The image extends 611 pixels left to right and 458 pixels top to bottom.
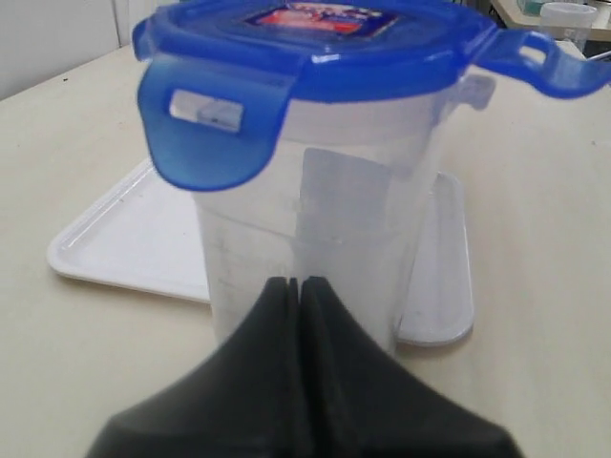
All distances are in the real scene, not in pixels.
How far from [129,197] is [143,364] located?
0.163 metres

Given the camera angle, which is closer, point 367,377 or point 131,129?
point 367,377

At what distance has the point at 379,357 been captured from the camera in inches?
3.14

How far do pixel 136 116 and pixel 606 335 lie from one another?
456mm

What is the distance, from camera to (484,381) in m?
0.233

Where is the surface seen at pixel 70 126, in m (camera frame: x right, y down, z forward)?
(-0.238, -0.083, 0.484)

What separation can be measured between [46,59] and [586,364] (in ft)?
2.149

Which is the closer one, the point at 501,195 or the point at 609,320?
the point at 609,320

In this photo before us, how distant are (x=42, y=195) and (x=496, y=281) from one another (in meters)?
0.340

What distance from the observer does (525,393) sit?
0.228 m

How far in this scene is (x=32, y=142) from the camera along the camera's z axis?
0.452 metres

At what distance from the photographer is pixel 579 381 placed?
0.768ft

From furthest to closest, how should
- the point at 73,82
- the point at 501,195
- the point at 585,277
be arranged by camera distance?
the point at 73,82
the point at 501,195
the point at 585,277

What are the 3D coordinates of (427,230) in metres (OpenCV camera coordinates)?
(0.088, 0.016, 0.334)

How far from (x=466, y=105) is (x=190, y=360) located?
42.9cm

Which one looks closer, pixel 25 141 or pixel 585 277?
pixel 585 277

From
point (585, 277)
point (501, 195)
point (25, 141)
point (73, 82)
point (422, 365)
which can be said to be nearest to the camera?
point (422, 365)

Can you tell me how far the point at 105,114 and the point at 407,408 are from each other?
1.692 ft

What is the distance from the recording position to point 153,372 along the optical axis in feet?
0.771

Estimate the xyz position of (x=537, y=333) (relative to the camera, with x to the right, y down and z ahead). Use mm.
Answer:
(128, 69, 260)

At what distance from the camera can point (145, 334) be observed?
25.5 centimetres

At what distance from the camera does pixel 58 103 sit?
53.6 cm

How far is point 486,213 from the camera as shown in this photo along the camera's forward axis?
0.356 metres
